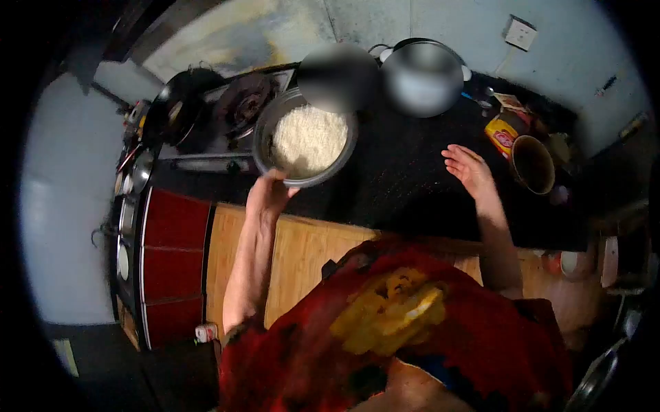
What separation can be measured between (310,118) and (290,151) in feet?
0.263

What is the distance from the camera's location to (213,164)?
596mm

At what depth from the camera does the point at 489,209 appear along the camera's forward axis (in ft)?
1.096

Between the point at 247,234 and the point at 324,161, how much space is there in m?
0.198

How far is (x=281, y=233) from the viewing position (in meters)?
1.377

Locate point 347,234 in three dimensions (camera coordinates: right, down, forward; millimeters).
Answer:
(24, 185, 1313)

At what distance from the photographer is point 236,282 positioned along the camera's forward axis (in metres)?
0.291

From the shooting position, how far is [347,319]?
195mm

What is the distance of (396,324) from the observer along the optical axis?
185mm

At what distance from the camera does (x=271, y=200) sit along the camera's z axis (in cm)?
33.3

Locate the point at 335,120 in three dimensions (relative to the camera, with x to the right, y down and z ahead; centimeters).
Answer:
(-1.6, -17.0, 40.9)

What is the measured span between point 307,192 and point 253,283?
31.6 centimetres

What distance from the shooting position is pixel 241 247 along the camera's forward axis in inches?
11.93

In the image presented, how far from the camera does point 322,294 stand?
0.244m

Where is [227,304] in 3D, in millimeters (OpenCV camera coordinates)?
(-193, 166, 285)
